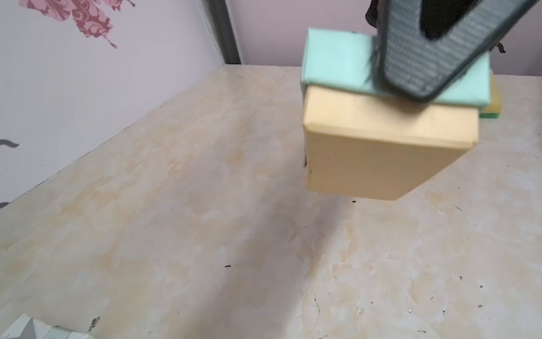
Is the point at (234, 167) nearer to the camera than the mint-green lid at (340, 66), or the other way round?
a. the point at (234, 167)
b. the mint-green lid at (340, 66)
b

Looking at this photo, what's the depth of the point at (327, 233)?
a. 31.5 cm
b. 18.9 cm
a

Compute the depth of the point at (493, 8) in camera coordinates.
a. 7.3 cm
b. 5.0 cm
a

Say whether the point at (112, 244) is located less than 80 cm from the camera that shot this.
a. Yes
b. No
a

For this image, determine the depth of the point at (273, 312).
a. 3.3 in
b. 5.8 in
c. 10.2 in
c

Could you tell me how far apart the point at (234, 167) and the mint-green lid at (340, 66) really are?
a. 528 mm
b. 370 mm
b

